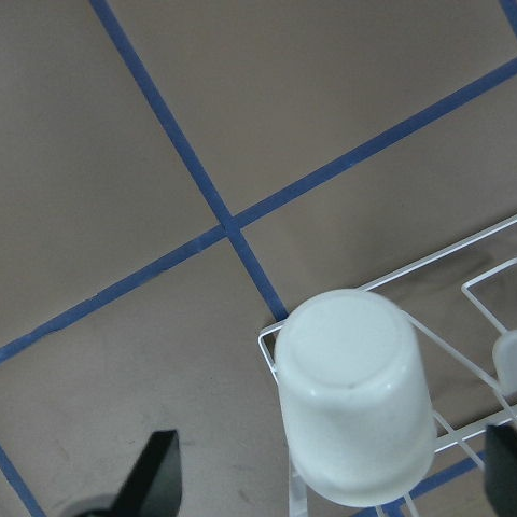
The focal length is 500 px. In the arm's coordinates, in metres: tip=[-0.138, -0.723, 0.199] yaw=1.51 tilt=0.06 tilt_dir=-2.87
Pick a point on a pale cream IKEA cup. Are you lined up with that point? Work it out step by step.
Pale cream IKEA cup: at (355, 403)
Going straight down, the gripper lands at: (324, 399)
Gap right in the image ≈ 0.012 m
Gap up in the image ≈ 0.000 m
Image right, in the arm's axes = (cos(yaw), sin(yaw)) = (cos(1.51), sin(1.51)) = (0.061, 0.998)
Image up, in the arm's axes = (-sin(yaw), cos(yaw)) = (-0.998, 0.061)
Move = gap right × image right + gap up × image up = 0.012 × (0.061, 0.998) + 0.000 × (-0.998, 0.061) = (0.001, 0.012) m
Goal = tip + move = (-0.138, -0.723) + (0.001, 0.012) = (-0.137, -0.711) m
Length of the move = √(0.001² + 0.012²) = 0.012 m
Lined up (within 0.02 m)? 0.012 < 0.02, so yes
